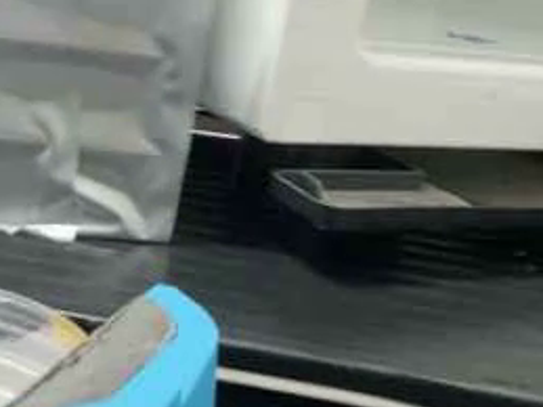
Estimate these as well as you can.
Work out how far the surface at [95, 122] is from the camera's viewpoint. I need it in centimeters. 32.6
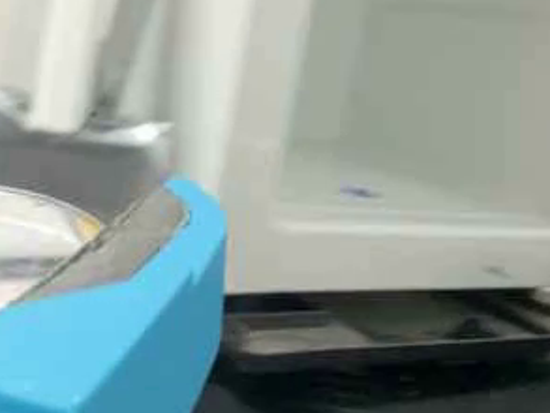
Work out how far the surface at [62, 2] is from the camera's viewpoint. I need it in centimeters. 34.2
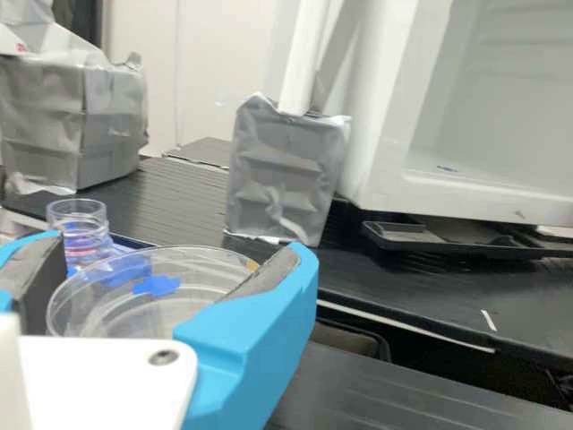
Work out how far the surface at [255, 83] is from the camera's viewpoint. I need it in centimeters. 122.3
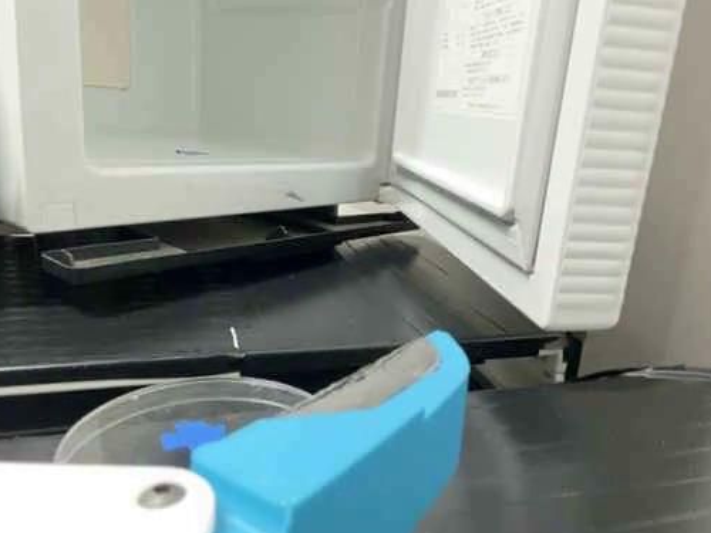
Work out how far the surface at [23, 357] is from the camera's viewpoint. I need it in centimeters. 30.0
